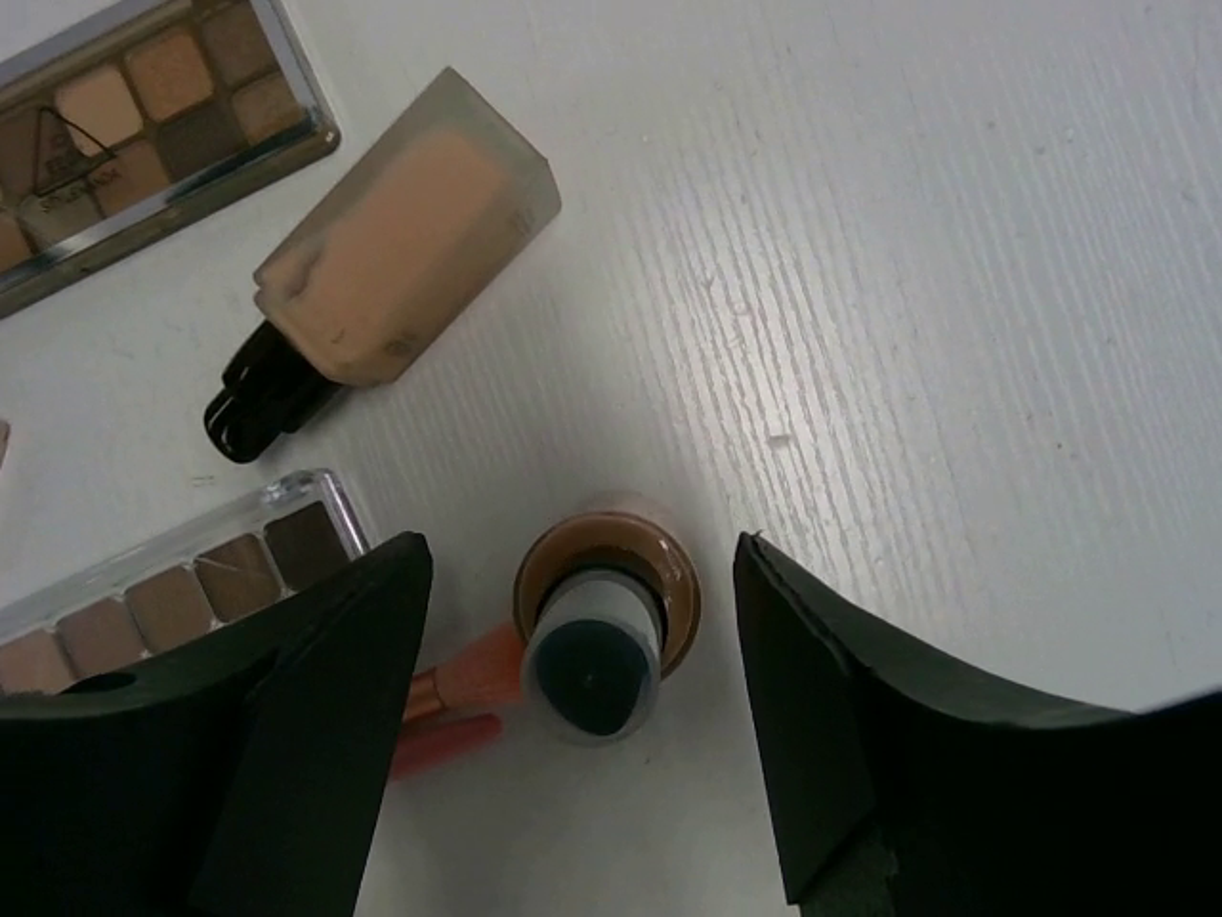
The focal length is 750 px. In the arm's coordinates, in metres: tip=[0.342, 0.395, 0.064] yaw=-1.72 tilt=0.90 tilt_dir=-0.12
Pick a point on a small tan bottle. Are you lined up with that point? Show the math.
Small tan bottle: pixel (451, 191)
Going straight down, the gripper lands at: (580, 553)
Error right in the picture ≈ -0.030 m
Error up in the picture ≈ 0.076 m
Picture right, in the arm's axes = (cos(yaw), sin(yaw)) = (cos(-1.72), sin(-1.72)) = (-0.149, -0.989)
Picture up, in the arm's axes = (-sin(yaw), cos(yaw)) = (0.989, -0.149)
Move = error right · picture right + error up · picture up = -0.030 · (-0.149, -0.989) + 0.076 · (0.989, -0.149) = (0.080, 0.018) m
New position = tip + move = (0.342, 0.395) + (0.080, 0.018) = (0.422, 0.413) m
Distance to move = √(0.080² + 0.018²) = 0.082 m
Lined up (within 0.02 m)? 0.082 ≥ 0.02, so no
